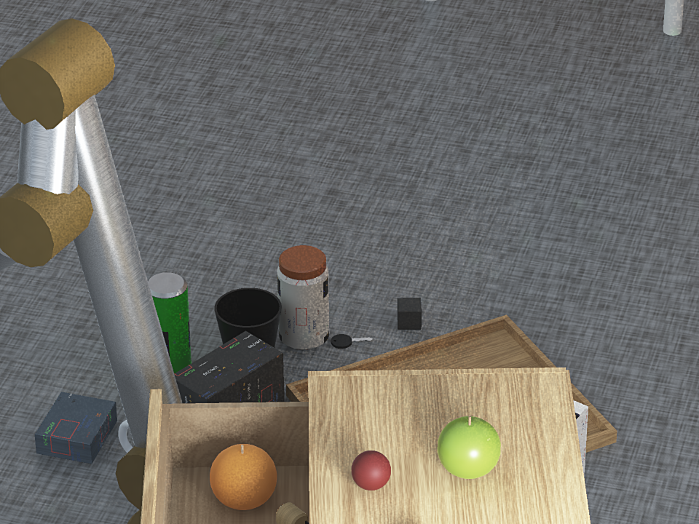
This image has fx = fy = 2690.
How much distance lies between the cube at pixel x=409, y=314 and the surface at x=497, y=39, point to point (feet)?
The direct distance between the cube at pixel x=409, y=314 and the surface at x=497, y=39 works out to 2.5 ft.
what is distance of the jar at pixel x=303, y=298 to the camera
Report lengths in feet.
Seen from the camera, the jar at pixel x=303, y=298 lies at a depth of 11.1 ft.
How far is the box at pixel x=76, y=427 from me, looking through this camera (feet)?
Judging by eye, the box at pixel x=76, y=427 is 10.7 ft from the camera.
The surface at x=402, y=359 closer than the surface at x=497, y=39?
Yes.
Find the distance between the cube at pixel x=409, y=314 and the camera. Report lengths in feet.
Along the camera's viewing axis, the cube at pixel x=409, y=314 is 11.3 ft out.
